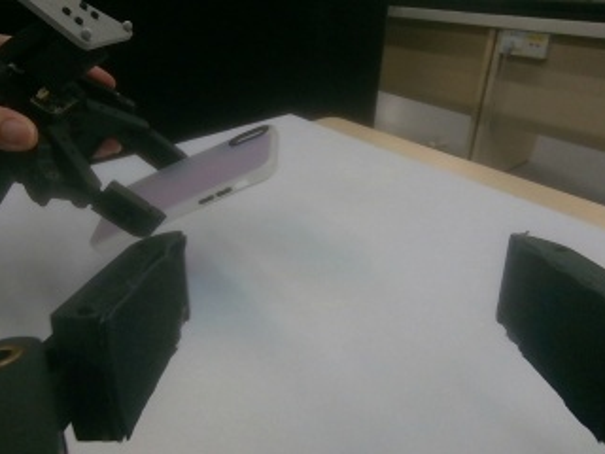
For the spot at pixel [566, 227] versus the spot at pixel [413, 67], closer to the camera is the spot at pixel [566, 227].
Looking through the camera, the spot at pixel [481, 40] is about 157.0 cm away.
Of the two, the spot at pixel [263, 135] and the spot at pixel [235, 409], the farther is the spot at pixel [263, 135].
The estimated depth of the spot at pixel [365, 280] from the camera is 32.6 cm.
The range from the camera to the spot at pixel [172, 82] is 107.4 cm.
